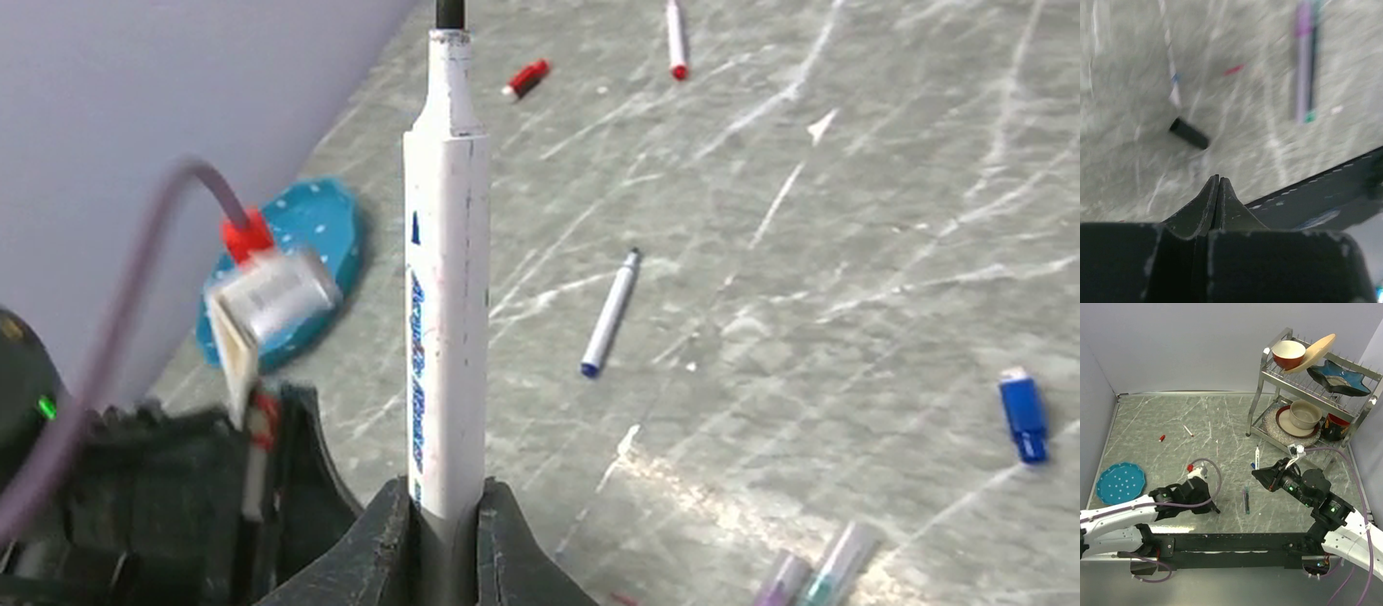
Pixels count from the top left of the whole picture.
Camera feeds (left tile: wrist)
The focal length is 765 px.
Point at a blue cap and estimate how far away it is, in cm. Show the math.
Location: (1023, 415)
Edge pixels: (1012, 370), (1040, 463)
Apparent span = √((1040 − 1012)² + (463 − 370)²) = 97 px
Actual span ≈ 3.9 cm
Depth = focal length × actual span ÷ apparent span = 765 × 3.9 ÷ 97 = 30.8 cm
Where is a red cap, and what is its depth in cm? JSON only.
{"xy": [525, 78], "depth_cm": 60.0}
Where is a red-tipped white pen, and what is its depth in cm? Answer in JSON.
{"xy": [675, 36], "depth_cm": 52.8}
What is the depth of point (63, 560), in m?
0.302
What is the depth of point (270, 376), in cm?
64.0
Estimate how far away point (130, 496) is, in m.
0.298
